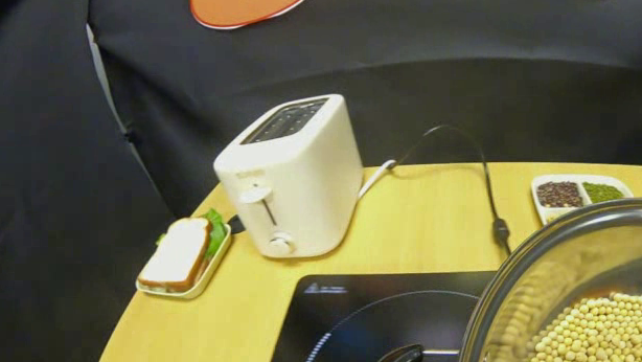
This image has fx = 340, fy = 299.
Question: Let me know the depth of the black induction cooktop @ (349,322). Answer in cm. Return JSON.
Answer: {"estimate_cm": 26}

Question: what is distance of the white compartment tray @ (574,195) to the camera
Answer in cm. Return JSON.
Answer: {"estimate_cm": 35}

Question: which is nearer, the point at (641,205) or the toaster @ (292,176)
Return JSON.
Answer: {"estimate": "point at (641,205)"}

